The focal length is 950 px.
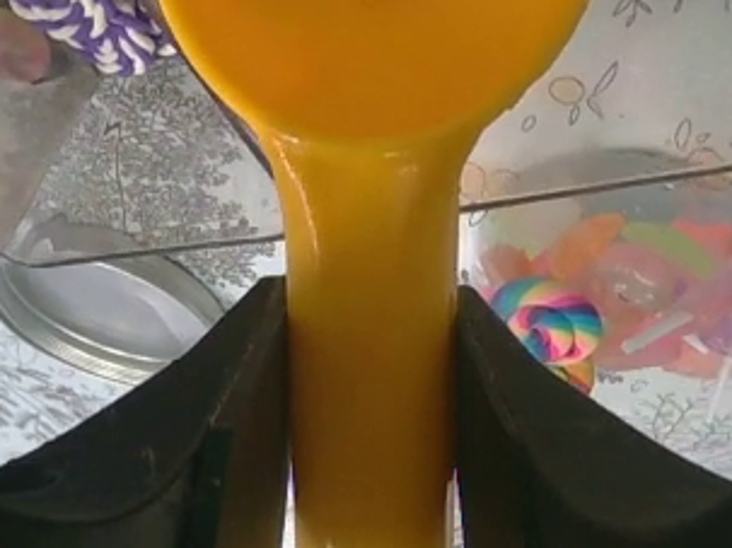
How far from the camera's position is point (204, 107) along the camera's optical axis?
0.802 feet

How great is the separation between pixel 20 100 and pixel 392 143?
14.7 cm

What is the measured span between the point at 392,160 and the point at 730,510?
0.081 meters

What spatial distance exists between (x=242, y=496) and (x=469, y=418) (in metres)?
0.023

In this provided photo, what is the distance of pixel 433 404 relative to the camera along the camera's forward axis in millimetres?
124

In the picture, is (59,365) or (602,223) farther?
(59,365)

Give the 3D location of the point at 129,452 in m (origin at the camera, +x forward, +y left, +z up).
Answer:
(0.081, 0.020, -0.015)

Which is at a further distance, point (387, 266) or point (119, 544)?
point (387, 266)

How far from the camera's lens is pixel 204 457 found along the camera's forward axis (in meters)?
0.081

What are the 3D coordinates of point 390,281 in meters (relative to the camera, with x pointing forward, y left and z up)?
(0.118, -0.003, -0.001)

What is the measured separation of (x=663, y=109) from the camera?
0.212m

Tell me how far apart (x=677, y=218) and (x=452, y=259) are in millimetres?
119

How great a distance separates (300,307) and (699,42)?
11.9 centimetres

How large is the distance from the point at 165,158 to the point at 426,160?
0.167 m

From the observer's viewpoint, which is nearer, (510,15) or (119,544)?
(119,544)

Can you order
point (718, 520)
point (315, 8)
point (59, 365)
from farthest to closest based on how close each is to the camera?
point (59, 365), point (315, 8), point (718, 520)

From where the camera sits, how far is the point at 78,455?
8.0 cm

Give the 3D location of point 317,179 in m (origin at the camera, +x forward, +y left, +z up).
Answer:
(0.115, 0.006, 0.012)

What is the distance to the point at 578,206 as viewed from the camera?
0.228 m

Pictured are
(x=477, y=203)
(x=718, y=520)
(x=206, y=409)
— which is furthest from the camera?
(x=477, y=203)

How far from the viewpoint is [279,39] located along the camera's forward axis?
0.371 feet

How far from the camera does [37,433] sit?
1.545 feet

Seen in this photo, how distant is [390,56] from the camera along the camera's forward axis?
0.113m
